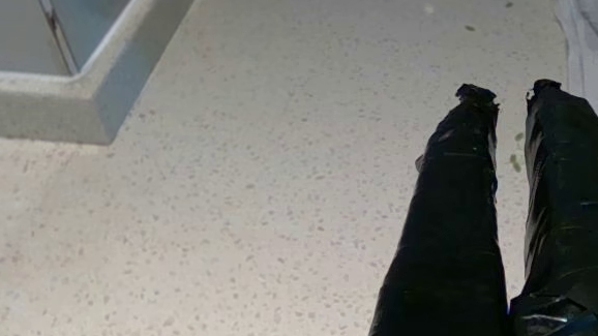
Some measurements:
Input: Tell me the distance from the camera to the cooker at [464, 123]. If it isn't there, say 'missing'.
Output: missing
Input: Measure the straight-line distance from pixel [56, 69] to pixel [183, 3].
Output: 15.1 centimeters.
